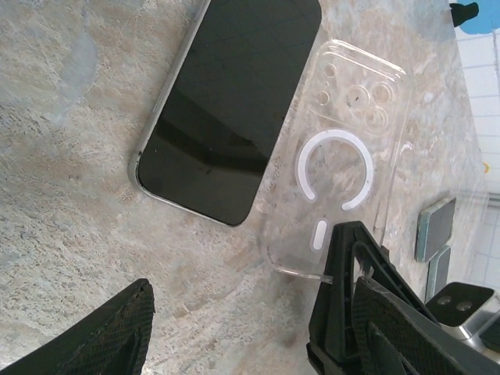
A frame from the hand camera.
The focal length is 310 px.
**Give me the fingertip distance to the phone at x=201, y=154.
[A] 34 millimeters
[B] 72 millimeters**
[B]

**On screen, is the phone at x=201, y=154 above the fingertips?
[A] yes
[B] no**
[A]

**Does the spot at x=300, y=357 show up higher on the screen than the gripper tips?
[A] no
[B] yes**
[A]

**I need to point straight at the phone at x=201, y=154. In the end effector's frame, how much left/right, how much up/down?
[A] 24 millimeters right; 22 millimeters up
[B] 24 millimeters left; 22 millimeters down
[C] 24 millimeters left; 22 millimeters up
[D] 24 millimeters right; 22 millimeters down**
[C]

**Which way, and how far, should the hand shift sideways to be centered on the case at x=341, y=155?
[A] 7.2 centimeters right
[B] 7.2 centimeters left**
[A]

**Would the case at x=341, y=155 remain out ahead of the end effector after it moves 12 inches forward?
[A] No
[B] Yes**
[A]

